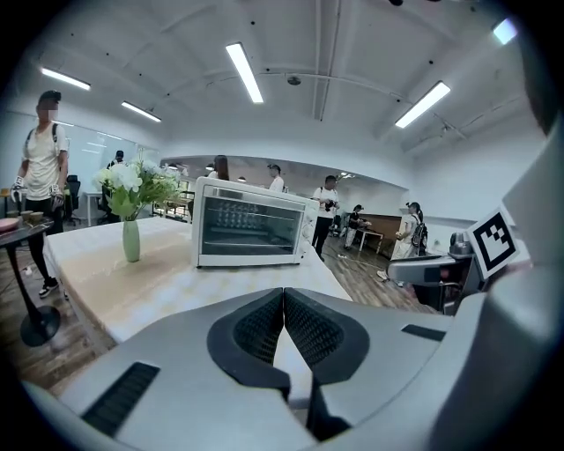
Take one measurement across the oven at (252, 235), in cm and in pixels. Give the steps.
True size ≈ 26.3 cm
Opposite edges: (250, 266), (256, 186)
Size in the image = √((256 − 250)² + (266 − 186)²) = 80 px
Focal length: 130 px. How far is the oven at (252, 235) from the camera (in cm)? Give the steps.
Depth = focal length × true size / size in the image = 130 × 26.3 / 80 = 42.7 cm
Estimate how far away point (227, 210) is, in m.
0.369
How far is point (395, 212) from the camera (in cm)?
398.3
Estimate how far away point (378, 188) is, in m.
4.353
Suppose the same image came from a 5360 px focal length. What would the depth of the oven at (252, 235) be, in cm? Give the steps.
Depth = focal length × true size / size in the image = 5360 × 26.3 / 80 = 1762.1 cm
